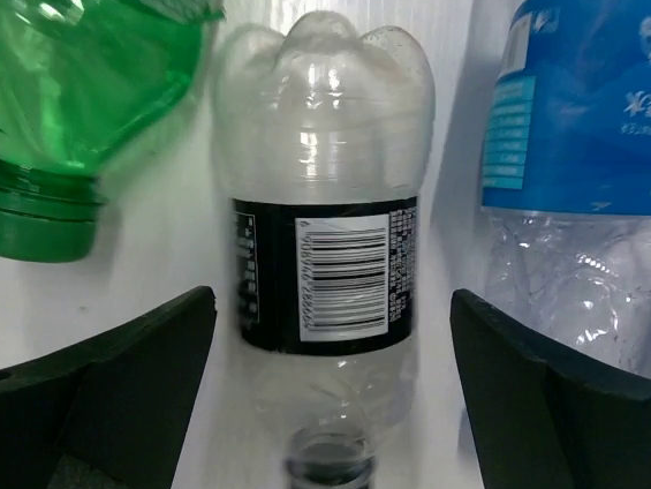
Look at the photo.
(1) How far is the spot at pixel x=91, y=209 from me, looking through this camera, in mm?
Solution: 127 mm
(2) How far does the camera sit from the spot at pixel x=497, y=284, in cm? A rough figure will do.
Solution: 16 cm
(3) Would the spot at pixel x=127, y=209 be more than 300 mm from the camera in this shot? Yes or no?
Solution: no
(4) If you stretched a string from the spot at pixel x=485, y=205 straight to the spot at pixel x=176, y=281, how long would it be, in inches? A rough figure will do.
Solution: 4 in
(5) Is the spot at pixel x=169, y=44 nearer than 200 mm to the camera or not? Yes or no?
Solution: yes
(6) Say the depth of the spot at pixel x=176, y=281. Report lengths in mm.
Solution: 166 mm
